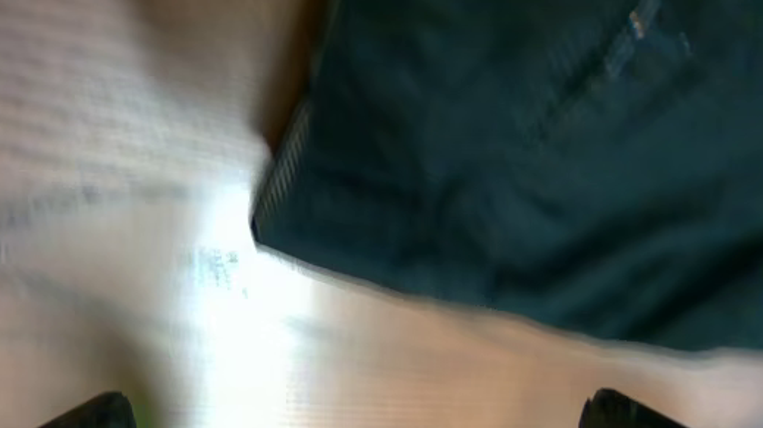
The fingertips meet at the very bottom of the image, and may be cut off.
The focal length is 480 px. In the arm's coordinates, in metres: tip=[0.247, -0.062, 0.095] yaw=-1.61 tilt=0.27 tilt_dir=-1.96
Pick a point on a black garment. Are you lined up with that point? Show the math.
Black garment: at (550, 163)
Spot straight below the gripper: (299, 229)
Error right in the image ≈ 0.100 m
Error up in the image ≈ 0.010 m
Image right, in the arm's axes = (cos(yaw), sin(yaw)) = (cos(-1.61), sin(-1.61)) = (-0.039, -0.999)
Image up, in the arm's axes = (-sin(yaw), cos(yaw)) = (0.999, -0.039)
Move = error right * image right + error up * image up = 0.100 * (-0.039, -0.999) + 0.010 * (0.999, -0.039) = (0.006, -0.100) m
Target = tip + move = (0.247, -0.062) + (0.006, -0.100) = (0.253, -0.162) m
Length of the move = sqrt(0.006^2 + (-0.100)^2) = 0.100 m
Lined up (within 0.02 m)? 0.100 >= 0.02, so no
